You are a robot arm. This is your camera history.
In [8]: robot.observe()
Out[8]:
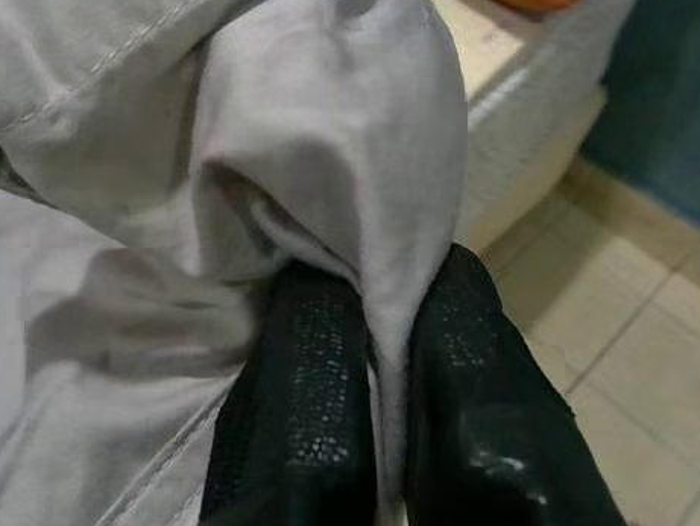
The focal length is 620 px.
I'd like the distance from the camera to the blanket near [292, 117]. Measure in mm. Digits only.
72
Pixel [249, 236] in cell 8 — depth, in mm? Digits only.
80
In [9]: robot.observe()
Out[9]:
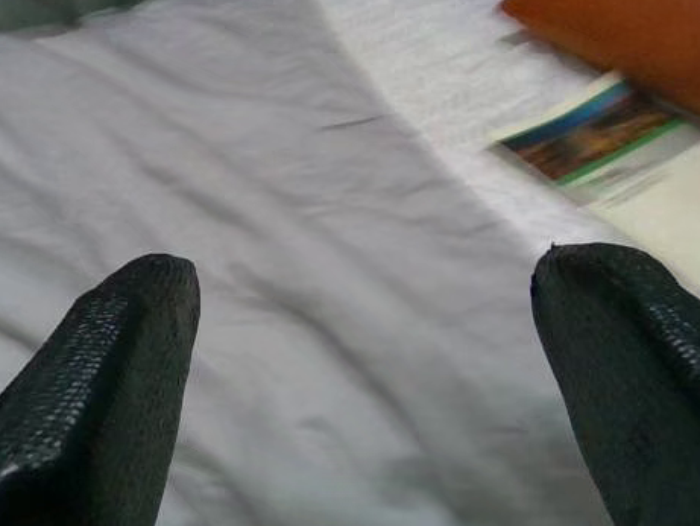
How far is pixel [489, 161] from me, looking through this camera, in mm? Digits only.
644
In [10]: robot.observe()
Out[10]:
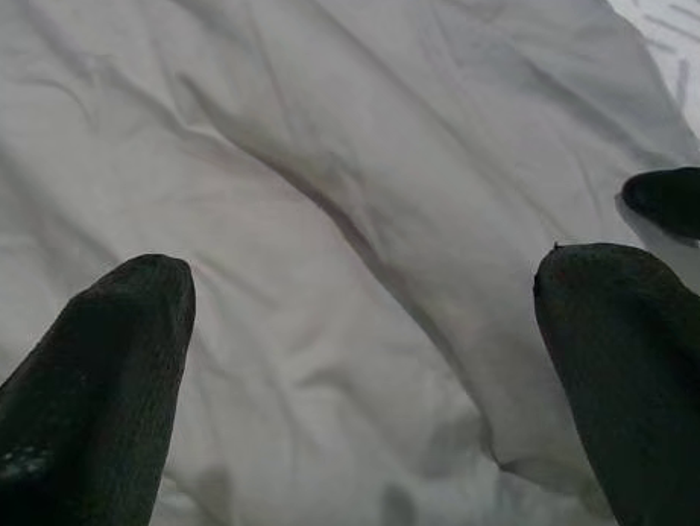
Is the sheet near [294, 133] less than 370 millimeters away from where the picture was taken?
Yes
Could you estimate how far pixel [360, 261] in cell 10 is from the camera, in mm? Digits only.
282
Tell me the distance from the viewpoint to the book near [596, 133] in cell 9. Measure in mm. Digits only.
659
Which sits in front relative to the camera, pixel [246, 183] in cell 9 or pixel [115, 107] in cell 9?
pixel [246, 183] in cell 9
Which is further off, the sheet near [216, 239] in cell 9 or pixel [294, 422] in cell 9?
sheet near [216, 239] in cell 9
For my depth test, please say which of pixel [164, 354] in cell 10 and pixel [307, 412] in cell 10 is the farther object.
pixel [307, 412] in cell 10
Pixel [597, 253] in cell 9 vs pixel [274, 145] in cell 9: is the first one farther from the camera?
No
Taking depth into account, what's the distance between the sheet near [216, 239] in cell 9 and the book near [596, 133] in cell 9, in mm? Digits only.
414
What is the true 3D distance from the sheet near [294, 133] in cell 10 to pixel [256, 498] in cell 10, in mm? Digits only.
160
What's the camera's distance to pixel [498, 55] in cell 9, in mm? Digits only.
808
